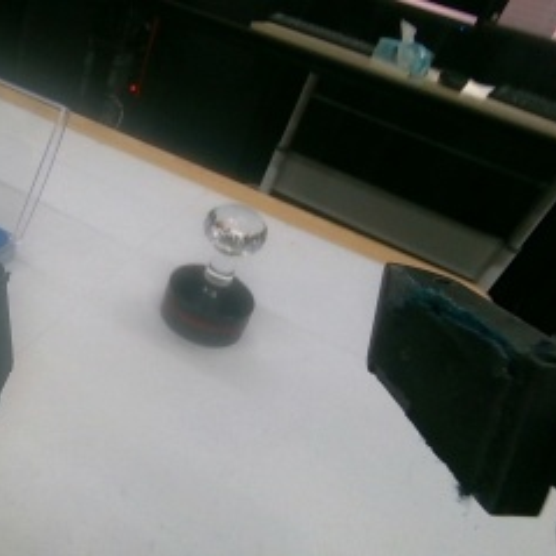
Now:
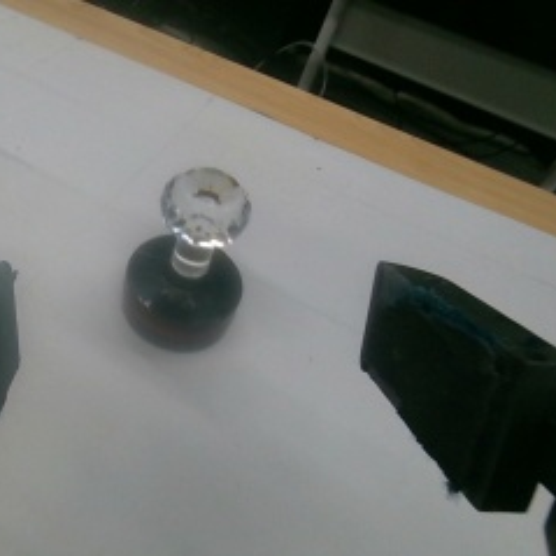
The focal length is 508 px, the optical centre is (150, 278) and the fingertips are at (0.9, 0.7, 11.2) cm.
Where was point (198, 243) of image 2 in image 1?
[230, 254]
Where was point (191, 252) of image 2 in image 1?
[219, 270]
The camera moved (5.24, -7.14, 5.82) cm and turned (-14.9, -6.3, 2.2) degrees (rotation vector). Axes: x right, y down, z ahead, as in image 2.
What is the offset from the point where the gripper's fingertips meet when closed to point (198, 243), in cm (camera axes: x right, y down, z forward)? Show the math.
Same point in image 1: (230, 254)
Lens distortion: small
With the camera's turn undone = (230, 254) rotated by (14.9, 6.3, -2.2) degrees = (291, 110)
Parallax in y = 110 - 243 = -133 px
Pixels from centre = 110 - 278 = -168 px
Depth = (focal length * move down - pixels from centre * move ahead) / parallax = (508 * (-7.14) - (-168) * 5.82) / (-133) = (-3627.12 - (-977.76)) / (-133) = -2649.36 / (-133) = 19.9 cm
Right of the camera = (x - centre x) * depth / focal length = (198 - 150) * 19.9 / 508 = 1.9 cm
Down from the camera = (y - centre y) * depth / focal length = (243 - 278) * 19.9 / 508 = -1.4 cm
Offset = (right, down, depth) - fingertips = (1.9, -1.4, 19.9) - (0.9, 0.7, 11.2) = (1.0, -2.1, 8.7) cm
If I closed now, would that point be between the fingertips? no
